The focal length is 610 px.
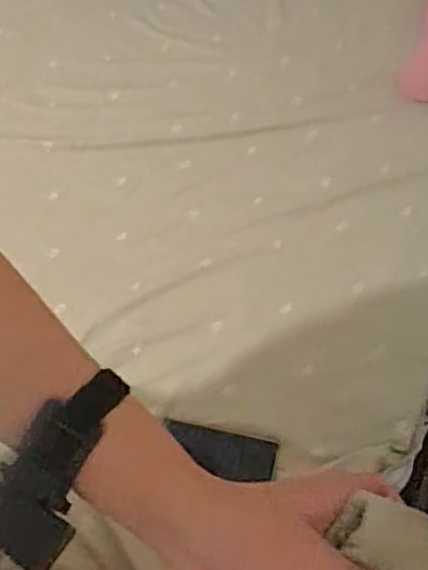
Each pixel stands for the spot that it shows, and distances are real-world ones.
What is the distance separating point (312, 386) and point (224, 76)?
24.57 inches

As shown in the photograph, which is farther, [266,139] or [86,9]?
[86,9]

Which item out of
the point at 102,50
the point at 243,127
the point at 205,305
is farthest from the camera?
the point at 102,50

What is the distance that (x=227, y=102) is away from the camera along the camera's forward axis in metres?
1.13

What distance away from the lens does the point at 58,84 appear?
45.95 inches

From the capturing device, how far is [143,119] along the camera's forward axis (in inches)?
44.93

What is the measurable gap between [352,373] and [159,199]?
438mm

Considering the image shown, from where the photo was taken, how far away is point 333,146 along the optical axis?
1.04 meters

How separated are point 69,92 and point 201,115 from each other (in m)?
0.25

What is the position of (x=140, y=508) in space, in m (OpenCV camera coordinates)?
(-0.040, 0.124, 0.371)

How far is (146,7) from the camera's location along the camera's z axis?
1238 mm

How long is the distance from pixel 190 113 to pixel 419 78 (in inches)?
18.22

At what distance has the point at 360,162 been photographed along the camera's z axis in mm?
1024

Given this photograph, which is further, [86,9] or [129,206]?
[86,9]

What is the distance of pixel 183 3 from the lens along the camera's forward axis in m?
1.23

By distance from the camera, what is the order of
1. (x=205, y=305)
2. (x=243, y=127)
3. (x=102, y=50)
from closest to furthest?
1. (x=205, y=305)
2. (x=243, y=127)
3. (x=102, y=50)

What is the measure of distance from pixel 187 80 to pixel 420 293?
2.003 feet

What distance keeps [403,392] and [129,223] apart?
512 mm

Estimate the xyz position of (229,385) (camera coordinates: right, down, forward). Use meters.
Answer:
(0.024, 0.143, 0.921)

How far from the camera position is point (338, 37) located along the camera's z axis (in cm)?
120.7

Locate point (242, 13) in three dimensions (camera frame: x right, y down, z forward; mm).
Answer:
(57, -563, 1206)

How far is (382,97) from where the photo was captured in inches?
42.12
